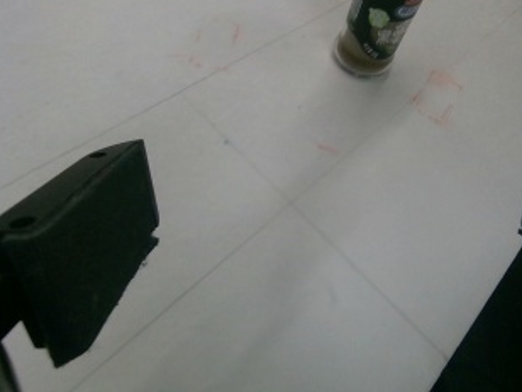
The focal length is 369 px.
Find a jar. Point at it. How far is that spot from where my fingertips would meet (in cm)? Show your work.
Where the fingertips would meet: pixel (333, 172), depth: about 10.8 cm
Jar: pixel (378, 28), depth: about 21.4 cm
Ahead = object depth - fingertip depth = 21.4 - 10.8 = 10.6 cm
Right of the fingertips: about 3.1 cm
Down from the fingertips: about -8.9 cm
Total distance = sqrt(ahead^2 + right^2 + down^2) = sqrt(10.6^2 + 3.1^2 + (-8.9)^2) = 14.2 cm
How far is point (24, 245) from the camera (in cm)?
5.3
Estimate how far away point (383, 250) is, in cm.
19.2
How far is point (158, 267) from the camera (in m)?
0.165
